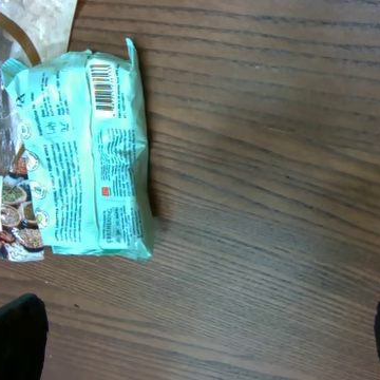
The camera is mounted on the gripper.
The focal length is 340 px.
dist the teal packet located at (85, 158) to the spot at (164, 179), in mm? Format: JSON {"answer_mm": 48}
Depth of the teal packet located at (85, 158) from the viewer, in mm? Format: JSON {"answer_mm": 205}
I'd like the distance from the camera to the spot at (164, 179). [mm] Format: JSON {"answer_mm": 216}
